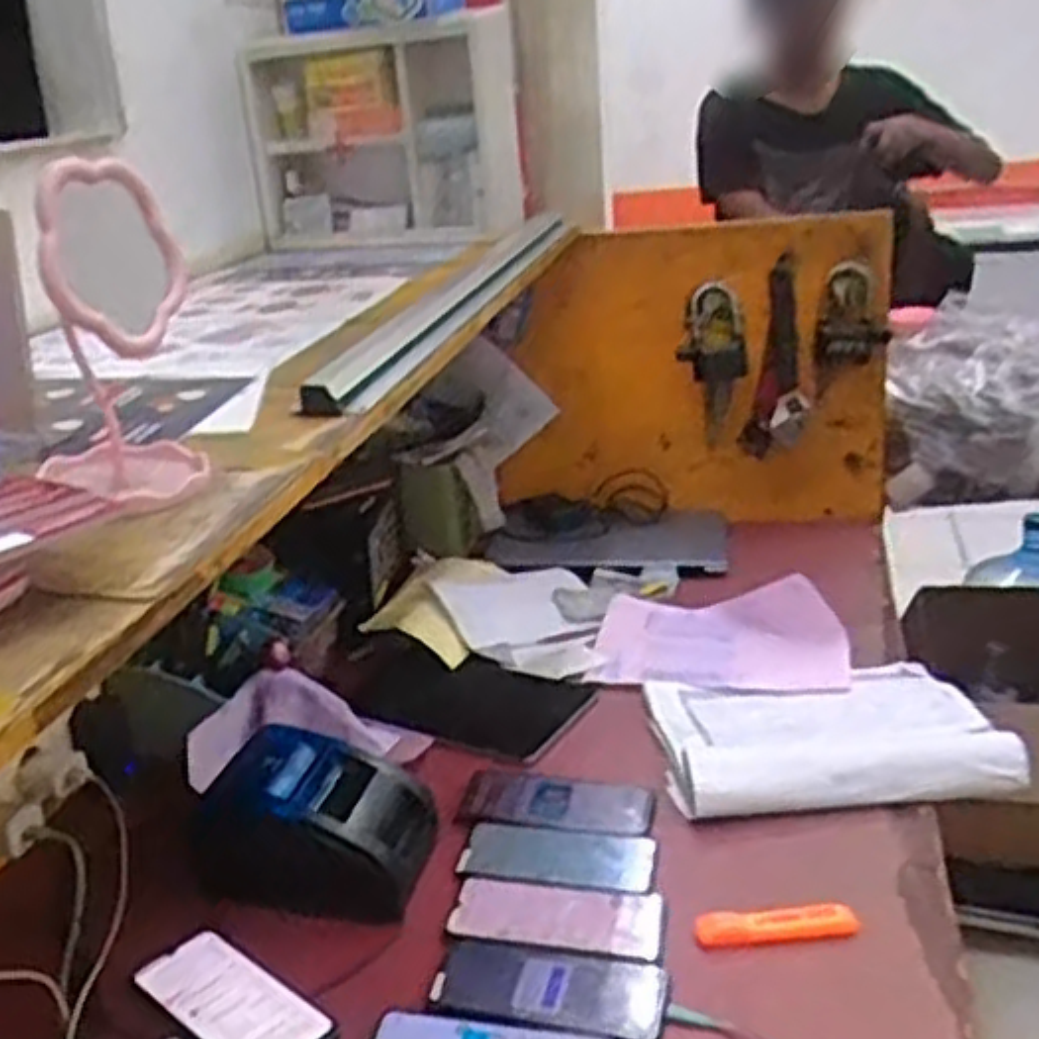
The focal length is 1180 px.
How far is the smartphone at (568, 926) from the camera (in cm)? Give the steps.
Opposite edges: (456, 902), (664, 929)
Real span parallel to the image plane ~ 16.4 cm
Apparent span = sqrt((664 - 456)**2 + (929 - 902)**2) = 210 px
Depth = focal length * real span / apparent span = 1180 * 16.4 / 210 = 92.2 cm
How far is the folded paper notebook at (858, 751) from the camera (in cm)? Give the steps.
Opposite edges: (667, 771), (1025, 743)
Real span parallel to the image plane ~ 34.5 cm
Apparent span = sqrt((1025 - 667)**2 + (771 - 743)**2) = 359 px
Depth = focal length * real span / apparent span = 1180 * 34.5 / 359 = 113.4 cm
